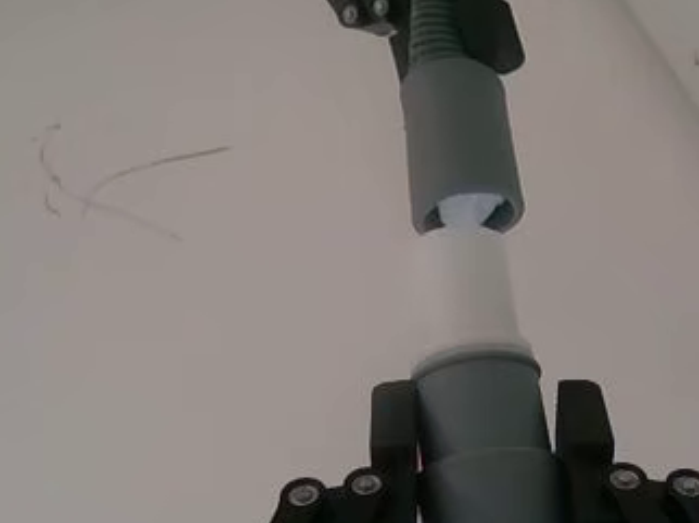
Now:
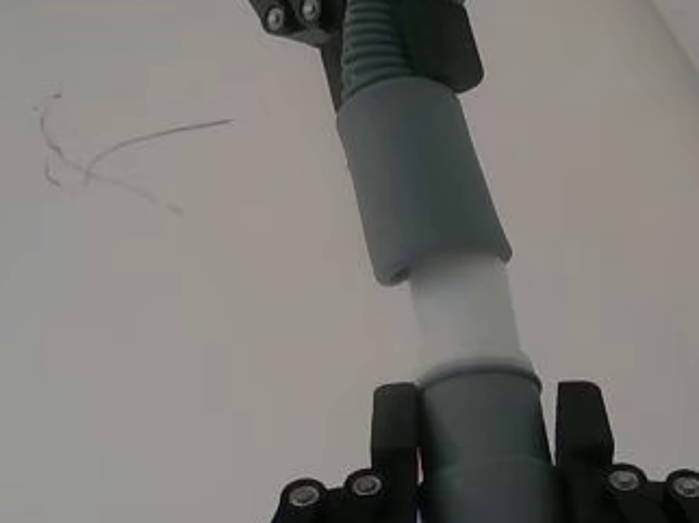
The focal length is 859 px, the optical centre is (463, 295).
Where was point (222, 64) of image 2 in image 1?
[219, 92]
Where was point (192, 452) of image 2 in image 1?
[192, 478]
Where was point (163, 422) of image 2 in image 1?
[163, 448]
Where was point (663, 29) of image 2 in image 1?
[653, 51]
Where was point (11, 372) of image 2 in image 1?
[12, 400]
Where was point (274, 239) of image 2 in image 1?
[272, 265]
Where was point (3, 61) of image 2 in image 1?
[2, 93]
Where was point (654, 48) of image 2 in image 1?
[645, 70]
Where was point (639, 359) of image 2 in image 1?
[635, 378]
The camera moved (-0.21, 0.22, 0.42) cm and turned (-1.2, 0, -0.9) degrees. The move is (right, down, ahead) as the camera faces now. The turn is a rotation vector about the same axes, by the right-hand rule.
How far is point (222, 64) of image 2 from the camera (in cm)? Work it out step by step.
In image 1: (219, 92)
Lens distortion: small
With the camera's turn undone = (219, 92) rotated by (1.2, 0, 0.9) degrees = (221, 69)
Shift in y = 69 - 64 = 5 px, too small to triangulate
Estimated depth: about 54.5 cm
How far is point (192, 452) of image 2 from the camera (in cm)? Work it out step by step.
In image 1: (192, 478)
Lens distortion: small
With the camera's turn undone = (192, 478) rotated by (1.2, 0, 0.9) degrees = (190, 455)
Shift in y = 455 - 452 = 3 px, too small to triangulate
Estimated depth: about 45.7 cm
